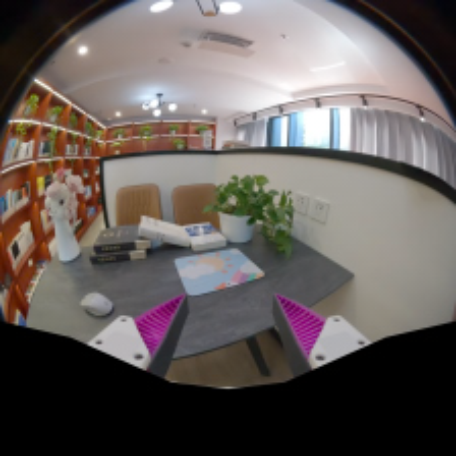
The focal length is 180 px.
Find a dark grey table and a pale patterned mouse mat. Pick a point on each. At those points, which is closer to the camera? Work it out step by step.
Dark grey table: pixel (245, 286), depth: about 50.1 cm
Pale patterned mouse mat: pixel (218, 269), depth: about 57.2 cm
Compare the depths: 50.1 < 57.2
Closer to the camera: dark grey table
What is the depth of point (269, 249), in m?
0.719
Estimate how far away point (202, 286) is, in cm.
49.0
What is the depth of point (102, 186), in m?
1.296
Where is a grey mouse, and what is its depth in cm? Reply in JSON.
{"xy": [96, 304], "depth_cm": 31.8}
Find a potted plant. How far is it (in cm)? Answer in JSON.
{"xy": [249, 202], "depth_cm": 62.2}
